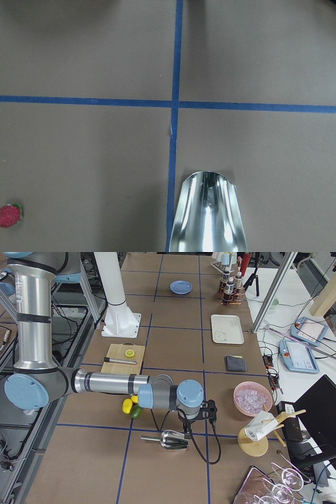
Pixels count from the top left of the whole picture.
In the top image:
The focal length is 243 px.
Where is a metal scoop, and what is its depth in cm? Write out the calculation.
Location: (210, 215)
Edges: (176, 211), (239, 211)
Size in pixels = 239 - 176 = 63 px
True size ~ 8.5 cm
Depth = focal length * true size / size in pixels = 243 * 8.5 / 63 = 32.8 cm
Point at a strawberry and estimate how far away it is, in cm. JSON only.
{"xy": [9, 215], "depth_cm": 34.4}
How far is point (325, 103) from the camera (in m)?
0.33
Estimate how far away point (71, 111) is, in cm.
36.5
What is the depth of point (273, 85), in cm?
34.1
